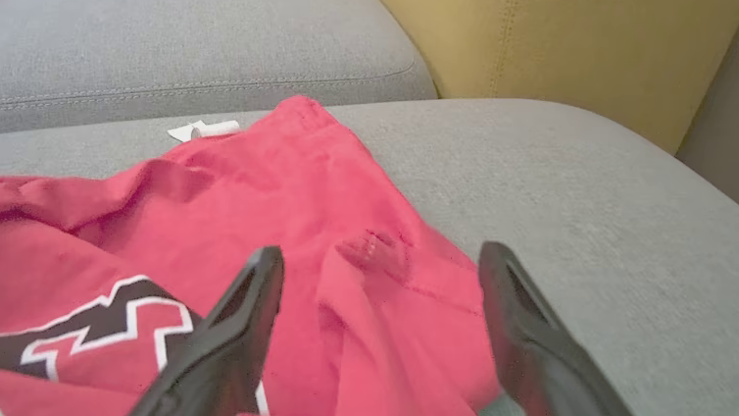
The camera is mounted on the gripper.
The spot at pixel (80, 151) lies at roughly 29.3 cm from the camera.
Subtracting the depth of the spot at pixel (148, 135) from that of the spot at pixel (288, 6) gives 27.6 cm.
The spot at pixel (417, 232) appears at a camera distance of 20.4 cm.
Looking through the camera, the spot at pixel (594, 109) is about 53.2 cm away.
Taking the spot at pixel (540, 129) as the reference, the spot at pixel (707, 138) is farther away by 22.9 cm.
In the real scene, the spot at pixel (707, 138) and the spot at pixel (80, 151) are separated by 65.8 cm, point to point.
